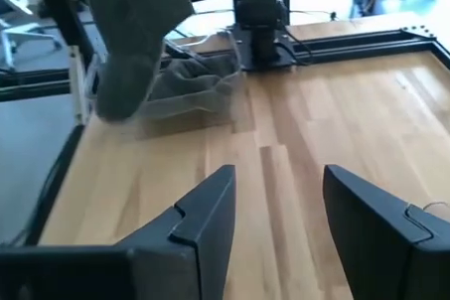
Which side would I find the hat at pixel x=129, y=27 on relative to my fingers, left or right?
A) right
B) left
B

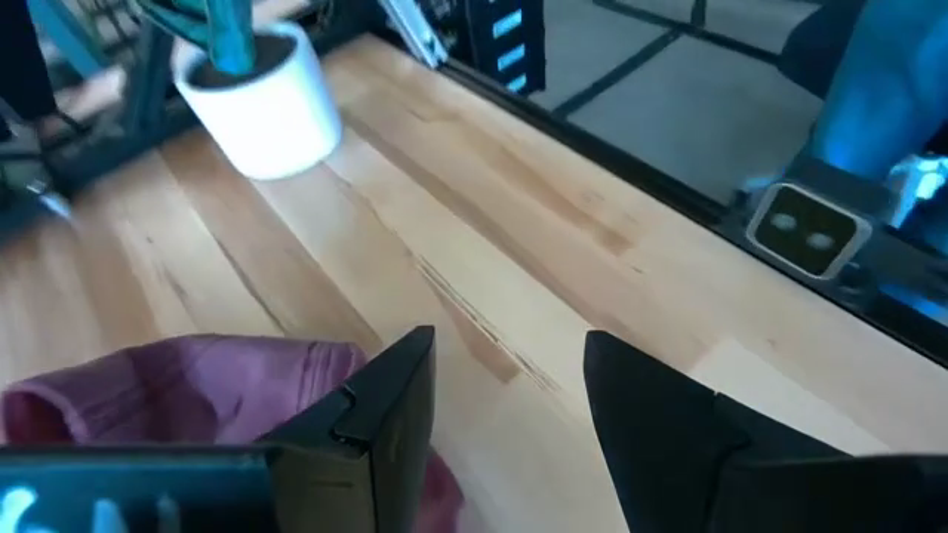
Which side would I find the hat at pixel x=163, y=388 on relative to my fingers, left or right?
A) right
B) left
B

